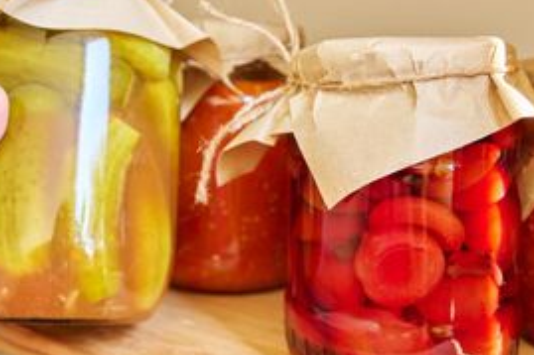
The camera sees the jar with red preserve near (405, 213) at a depth of 43.4 cm.
The depth of the twine tied around jar near (304, 86) is 45.5 cm.
